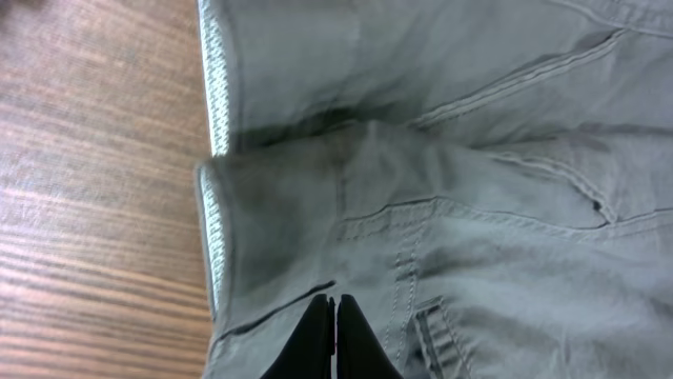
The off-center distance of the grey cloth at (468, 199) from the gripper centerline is 2.6 inches right.
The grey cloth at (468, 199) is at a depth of 6.6 inches.
